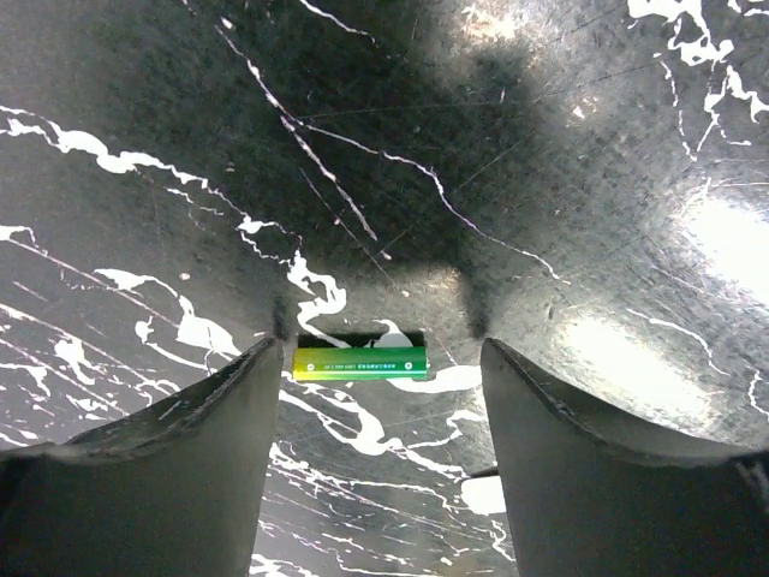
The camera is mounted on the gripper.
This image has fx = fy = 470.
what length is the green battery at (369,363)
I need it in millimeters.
42
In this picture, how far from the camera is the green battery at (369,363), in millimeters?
150
